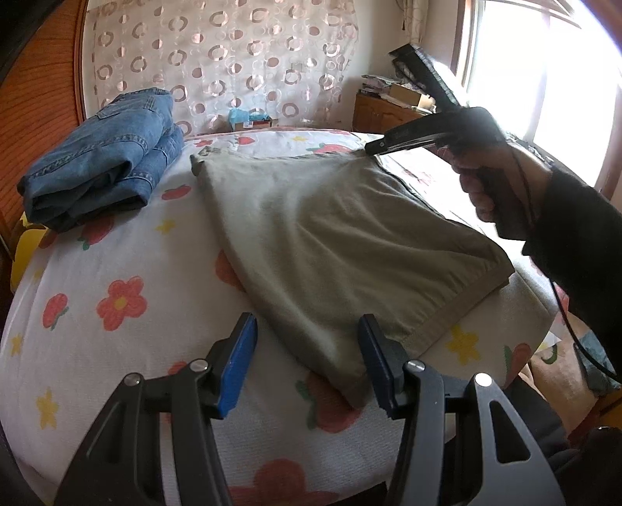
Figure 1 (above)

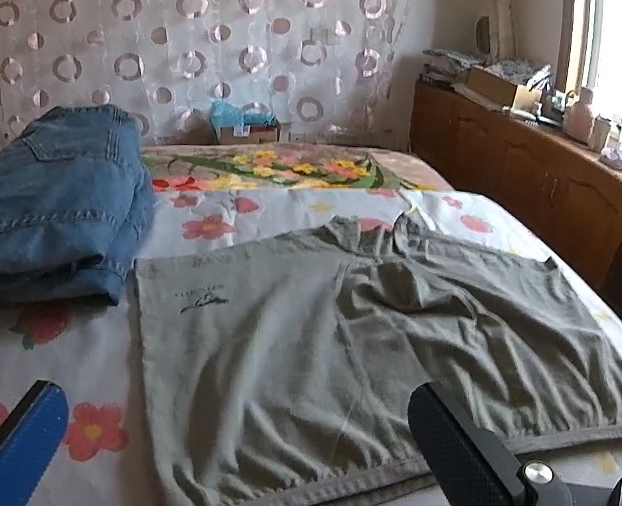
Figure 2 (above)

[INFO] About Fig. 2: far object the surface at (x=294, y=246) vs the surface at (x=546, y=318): the surface at (x=294, y=246)
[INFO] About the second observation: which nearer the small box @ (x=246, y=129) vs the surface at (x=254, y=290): the surface at (x=254, y=290)
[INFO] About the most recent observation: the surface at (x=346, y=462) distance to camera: 0.7 feet
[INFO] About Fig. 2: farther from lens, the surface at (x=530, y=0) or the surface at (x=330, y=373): the surface at (x=530, y=0)
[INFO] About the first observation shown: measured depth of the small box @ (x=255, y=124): 5.3 feet
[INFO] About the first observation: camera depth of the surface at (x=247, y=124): 5.3 feet
